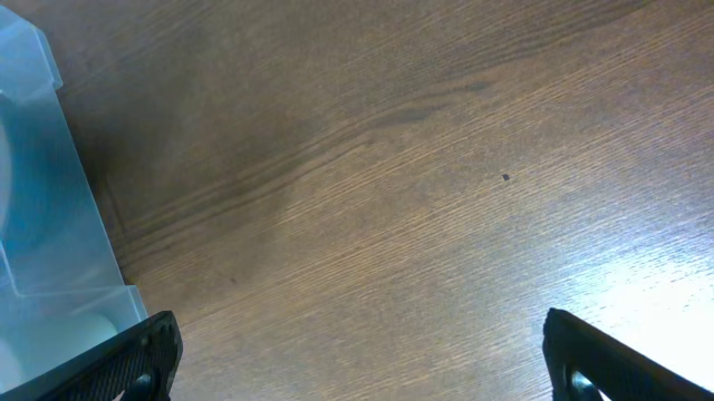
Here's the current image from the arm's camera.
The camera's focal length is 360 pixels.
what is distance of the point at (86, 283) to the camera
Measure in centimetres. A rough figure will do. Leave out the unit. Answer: 28
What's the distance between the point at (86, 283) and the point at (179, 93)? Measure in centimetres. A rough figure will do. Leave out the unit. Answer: 17
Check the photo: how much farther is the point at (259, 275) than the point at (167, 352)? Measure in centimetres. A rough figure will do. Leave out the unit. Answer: 21
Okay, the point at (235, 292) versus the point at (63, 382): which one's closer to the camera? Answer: point at (63, 382)
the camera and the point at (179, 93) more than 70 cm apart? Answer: Nope.
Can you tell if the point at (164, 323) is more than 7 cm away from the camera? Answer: Yep.
